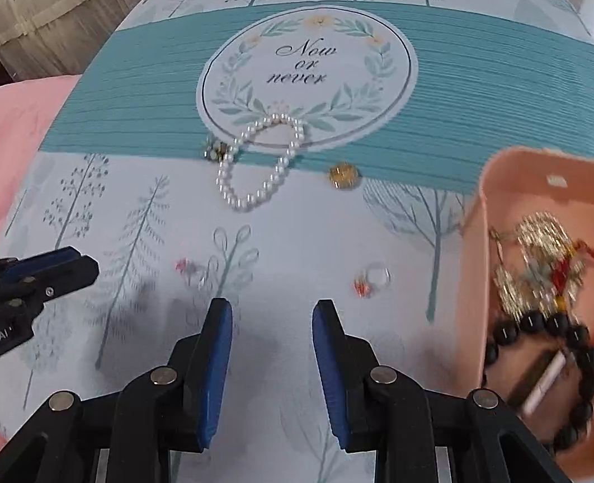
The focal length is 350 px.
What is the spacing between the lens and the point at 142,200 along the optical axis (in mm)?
261

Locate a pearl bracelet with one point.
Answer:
(261, 168)

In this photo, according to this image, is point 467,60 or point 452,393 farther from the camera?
point 467,60

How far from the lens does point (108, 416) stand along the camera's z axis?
0.064m

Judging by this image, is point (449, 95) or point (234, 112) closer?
point (449, 95)

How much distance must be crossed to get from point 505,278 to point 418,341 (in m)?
0.062

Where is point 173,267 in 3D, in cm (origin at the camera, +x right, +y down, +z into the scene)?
(-8.8, 1.9, 23.2)

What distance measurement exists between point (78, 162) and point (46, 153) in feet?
0.274

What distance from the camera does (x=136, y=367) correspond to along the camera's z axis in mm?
209

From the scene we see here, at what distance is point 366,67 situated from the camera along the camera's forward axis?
264mm

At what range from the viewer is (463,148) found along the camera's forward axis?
0.717 feet

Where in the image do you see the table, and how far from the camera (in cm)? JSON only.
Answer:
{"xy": [507, 78], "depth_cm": 23.2}

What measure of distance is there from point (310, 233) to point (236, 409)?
12.0 cm

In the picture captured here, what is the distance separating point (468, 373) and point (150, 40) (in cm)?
48.2

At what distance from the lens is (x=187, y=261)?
0.231 metres

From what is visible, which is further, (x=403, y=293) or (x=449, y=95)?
(x=449, y=95)

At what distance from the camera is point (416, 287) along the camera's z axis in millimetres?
193

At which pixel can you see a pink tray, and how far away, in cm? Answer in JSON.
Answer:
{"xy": [474, 291], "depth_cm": 16.0}

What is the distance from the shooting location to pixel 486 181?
168 mm

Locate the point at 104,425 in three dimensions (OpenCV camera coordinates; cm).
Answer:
(-4.3, 4.3, 6.1)
